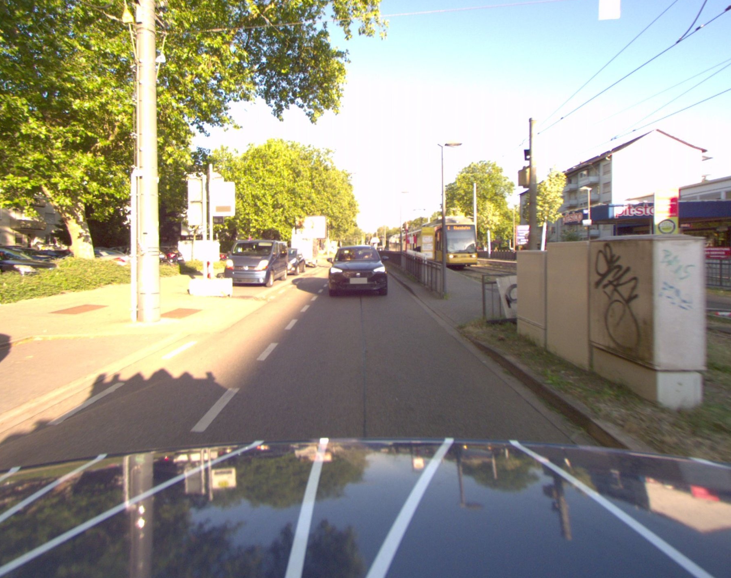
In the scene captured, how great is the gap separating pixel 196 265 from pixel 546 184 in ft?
79.2

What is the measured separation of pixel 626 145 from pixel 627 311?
7002cm

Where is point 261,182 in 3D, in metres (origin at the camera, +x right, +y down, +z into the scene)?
(-11.15, -11.37, 37.45)

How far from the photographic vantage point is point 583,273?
13.8ft

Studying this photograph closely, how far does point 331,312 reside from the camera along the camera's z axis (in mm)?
9589

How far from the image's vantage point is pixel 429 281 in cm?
1253

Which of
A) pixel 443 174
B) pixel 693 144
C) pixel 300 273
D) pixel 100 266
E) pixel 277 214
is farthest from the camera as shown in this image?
pixel 693 144

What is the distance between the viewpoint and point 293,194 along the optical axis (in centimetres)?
4030

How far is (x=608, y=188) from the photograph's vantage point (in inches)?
2344

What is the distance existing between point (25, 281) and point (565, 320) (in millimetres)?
13091

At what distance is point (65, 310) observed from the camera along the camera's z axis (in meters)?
8.30

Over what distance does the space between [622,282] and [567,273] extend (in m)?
0.96

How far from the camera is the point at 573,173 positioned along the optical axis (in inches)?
2659

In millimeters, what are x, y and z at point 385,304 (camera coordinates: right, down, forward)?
(508, 415, 10875)

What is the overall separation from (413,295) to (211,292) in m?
6.41

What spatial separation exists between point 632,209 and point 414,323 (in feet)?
137

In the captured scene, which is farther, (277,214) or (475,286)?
(277,214)

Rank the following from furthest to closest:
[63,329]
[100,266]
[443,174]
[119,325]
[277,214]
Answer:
[277,214] → [100,266] → [443,174] → [119,325] → [63,329]

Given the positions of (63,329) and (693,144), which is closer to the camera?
(63,329)

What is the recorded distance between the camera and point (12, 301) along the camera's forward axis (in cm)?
827

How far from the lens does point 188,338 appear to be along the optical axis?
6.81m

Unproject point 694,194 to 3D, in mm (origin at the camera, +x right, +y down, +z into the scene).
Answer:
(37703, -11213, 46698)
